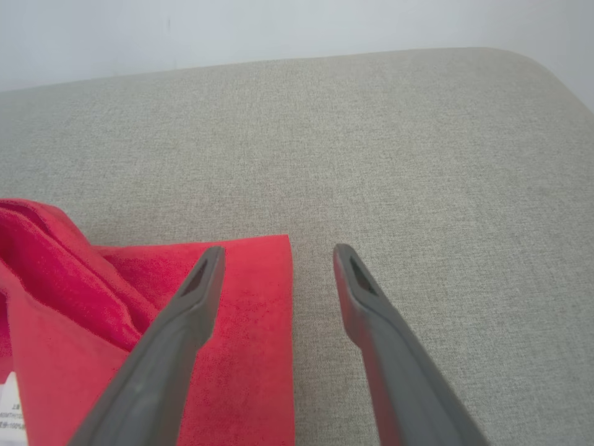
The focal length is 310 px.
Query: What's the length of the vector from point (523, 362) to point (497, 349)?
1. 1.5 centimetres
2. 3.0 centimetres
Result: 1
Query: I'm trying to figure out if point (490, 307) or point (314, 109) is closer to the camera. Which?
1. point (314, 109)
2. point (490, 307)
Result: 2
Query: What's the length of the vector from point (314, 109) to point (82, 115)?
1. 22.8 centimetres
2. 13.2 centimetres
Result: 1
Query: What's the as-the-crow-flies distance from point (490, 307) to point (109, 82)?
1. 42.3 centimetres
2. 72.9 centimetres
3. 125.8 centimetres
4. 216.9 centimetres
Result: 1
Query: distance from camera to point (497, 349)?
1. 8.0 centimetres
2. 34.9 centimetres
3. 16.7 centimetres
Result: 3
Query: Compare the depth of point (82, 115) and point (515, 152). Which is farther?
1. point (82, 115)
2. point (515, 152)
Result: 1
Query: Tell me how far into the scene point (109, 82) sits, measured from the camera.
1. 48.9 centimetres
2. 34.5 centimetres
Result: 2
Query: Range to point (523, 362)?
1. 9.5 centimetres
2. 16.4 centimetres
Result: 2
